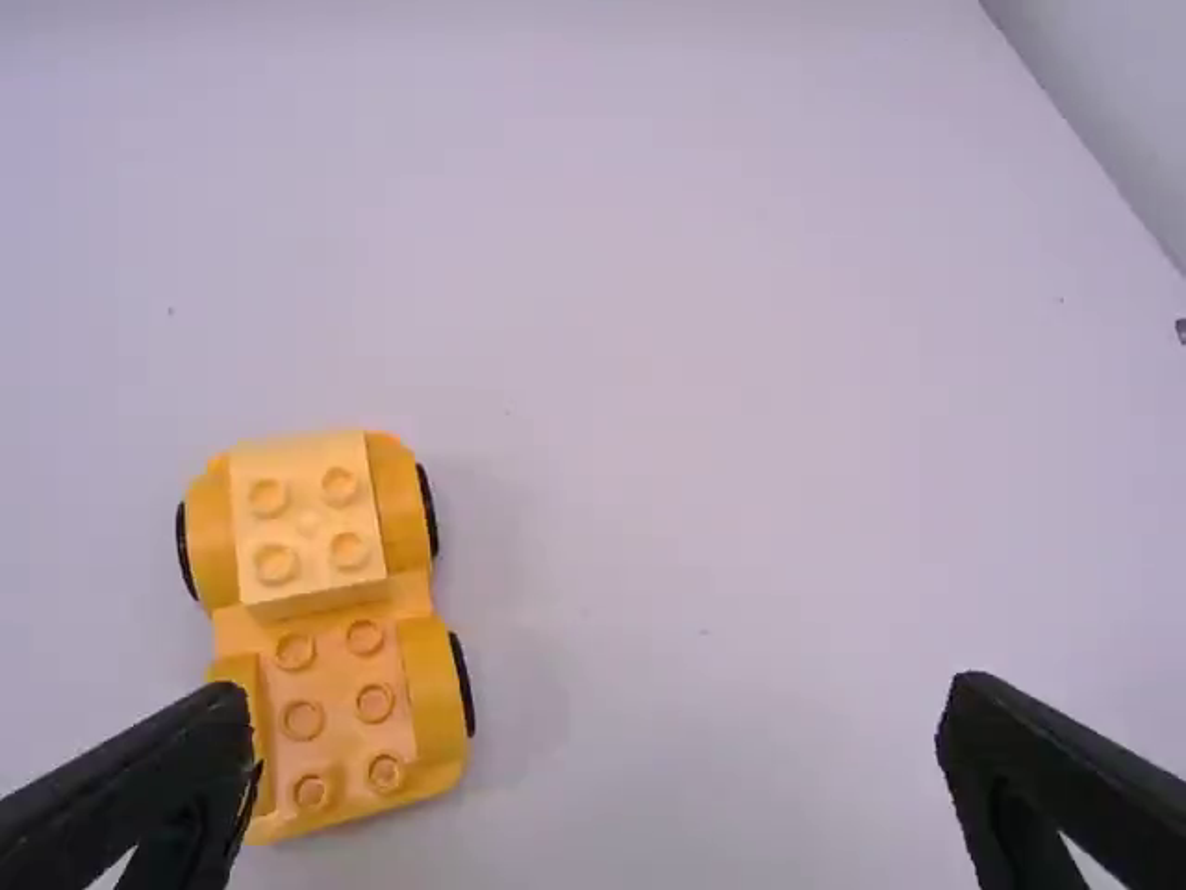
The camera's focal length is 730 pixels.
> Ignore everything else; how wide is the yellow toy-brick car (mm)? Digits only.
51
> What is the maximum extent of the yellow toy-brick car (mm)? Digits only.
90
